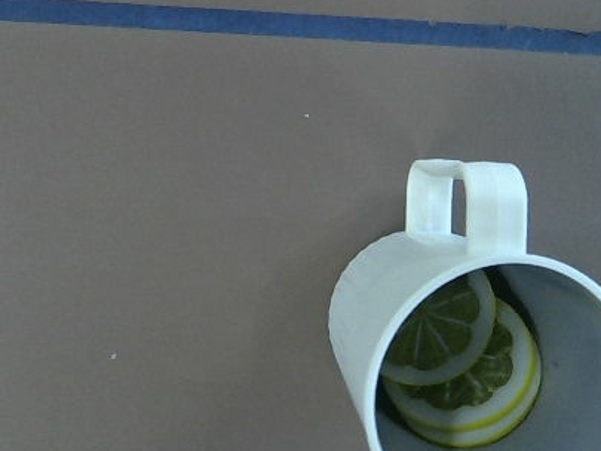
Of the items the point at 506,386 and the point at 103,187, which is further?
the point at 103,187

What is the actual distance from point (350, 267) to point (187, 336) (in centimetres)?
7.4

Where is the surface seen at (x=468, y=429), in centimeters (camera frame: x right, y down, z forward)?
(6.0, 7.4, 25.7)

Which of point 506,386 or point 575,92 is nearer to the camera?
point 506,386

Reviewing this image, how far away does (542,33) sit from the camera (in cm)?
29.4

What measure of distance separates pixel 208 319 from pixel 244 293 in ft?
0.061

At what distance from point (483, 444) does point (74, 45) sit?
21.9 centimetres

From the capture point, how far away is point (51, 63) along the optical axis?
27.3 centimetres

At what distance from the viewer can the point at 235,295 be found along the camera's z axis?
0.955 feet

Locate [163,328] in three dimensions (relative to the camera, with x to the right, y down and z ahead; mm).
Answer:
(-57, 43, 289)

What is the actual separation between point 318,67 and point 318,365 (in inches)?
4.96

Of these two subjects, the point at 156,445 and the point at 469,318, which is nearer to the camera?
the point at 469,318

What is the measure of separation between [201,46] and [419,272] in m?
0.132

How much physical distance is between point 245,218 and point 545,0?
156 millimetres

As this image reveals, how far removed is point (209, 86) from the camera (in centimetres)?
28.1

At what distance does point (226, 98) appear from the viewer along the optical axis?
11.11 inches

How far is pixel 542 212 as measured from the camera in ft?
0.989

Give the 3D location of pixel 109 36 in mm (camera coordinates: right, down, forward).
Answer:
(-78, -77, 275)

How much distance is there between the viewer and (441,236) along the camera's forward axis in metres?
0.260

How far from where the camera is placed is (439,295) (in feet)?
0.878

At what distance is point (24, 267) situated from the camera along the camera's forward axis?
0.920ft
